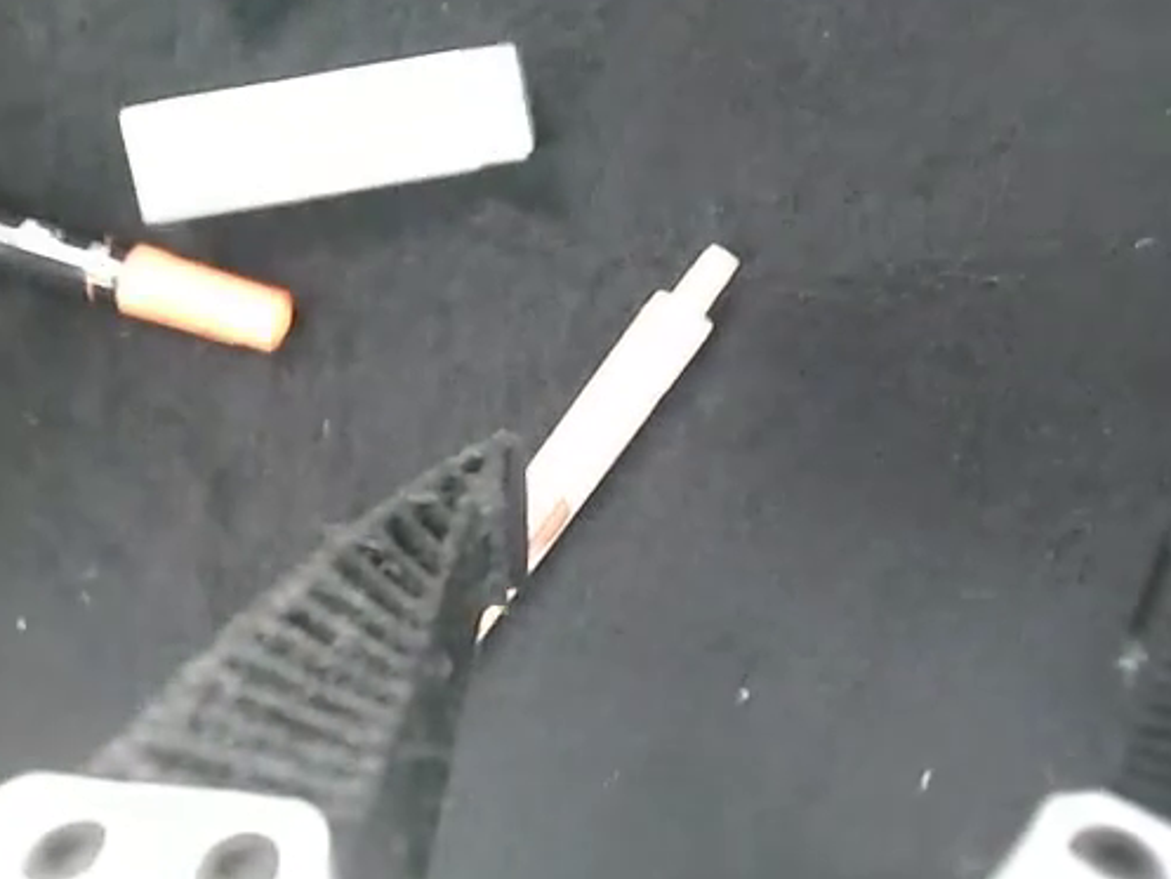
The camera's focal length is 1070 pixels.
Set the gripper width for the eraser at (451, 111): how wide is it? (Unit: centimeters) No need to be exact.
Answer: 2 cm
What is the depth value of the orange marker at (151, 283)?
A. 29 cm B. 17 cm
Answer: B. 17 cm
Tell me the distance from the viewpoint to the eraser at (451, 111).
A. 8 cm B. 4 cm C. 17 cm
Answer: C. 17 cm
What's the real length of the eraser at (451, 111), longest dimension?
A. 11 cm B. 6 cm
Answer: B. 6 cm
